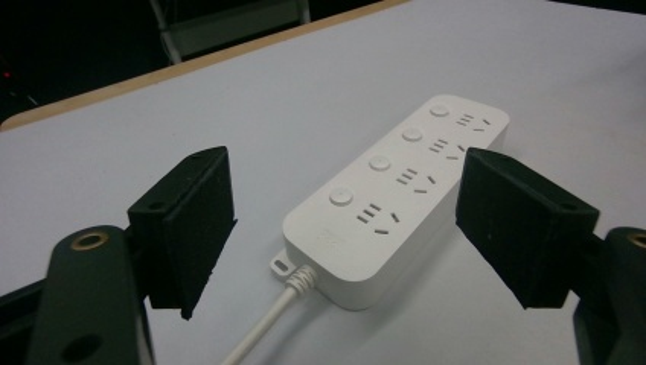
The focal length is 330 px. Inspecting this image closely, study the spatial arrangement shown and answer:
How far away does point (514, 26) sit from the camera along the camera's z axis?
47.8 cm

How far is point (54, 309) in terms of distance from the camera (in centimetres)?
5.4

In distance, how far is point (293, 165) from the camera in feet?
0.95

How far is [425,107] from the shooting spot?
0.924 ft

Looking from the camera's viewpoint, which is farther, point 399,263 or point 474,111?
point 474,111

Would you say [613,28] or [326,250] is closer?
[326,250]

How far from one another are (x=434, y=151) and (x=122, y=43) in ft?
5.63

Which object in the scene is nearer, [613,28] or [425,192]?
[425,192]

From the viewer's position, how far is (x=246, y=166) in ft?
0.97

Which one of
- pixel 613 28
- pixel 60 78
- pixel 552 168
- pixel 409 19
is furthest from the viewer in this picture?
pixel 60 78

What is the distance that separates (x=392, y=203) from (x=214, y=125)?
9.06 inches

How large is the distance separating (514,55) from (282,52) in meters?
0.31

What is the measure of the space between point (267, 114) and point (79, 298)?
0.32 metres

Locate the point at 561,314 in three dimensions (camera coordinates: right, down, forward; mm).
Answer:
(127, 70, 173)

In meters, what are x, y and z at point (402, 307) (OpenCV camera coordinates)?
(0.046, 0.071, 0.185)

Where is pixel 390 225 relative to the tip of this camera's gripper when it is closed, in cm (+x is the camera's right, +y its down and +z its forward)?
(2.9, 1.9, 7.9)

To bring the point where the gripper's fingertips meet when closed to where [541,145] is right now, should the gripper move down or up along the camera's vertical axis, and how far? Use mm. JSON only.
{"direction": "up", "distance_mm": 38}

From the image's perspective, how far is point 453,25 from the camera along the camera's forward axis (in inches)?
20.03

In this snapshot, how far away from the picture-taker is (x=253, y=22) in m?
1.85

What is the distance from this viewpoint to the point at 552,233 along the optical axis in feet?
0.24

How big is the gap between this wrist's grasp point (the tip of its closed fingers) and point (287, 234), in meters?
0.09

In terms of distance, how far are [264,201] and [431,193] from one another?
0.13 m

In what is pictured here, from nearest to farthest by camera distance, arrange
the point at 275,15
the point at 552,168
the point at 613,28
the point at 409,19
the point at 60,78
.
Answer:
the point at 552,168
the point at 613,28
the point at 409,19
the point at 60,78
the point at 275,15

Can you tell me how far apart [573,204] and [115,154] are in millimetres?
370

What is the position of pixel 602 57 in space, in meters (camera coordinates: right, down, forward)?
(0.330, -0.147, 0.384)

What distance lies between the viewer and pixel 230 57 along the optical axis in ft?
1.80

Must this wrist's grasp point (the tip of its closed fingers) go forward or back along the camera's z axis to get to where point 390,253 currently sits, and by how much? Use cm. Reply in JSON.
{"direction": "forward", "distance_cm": 6.5}
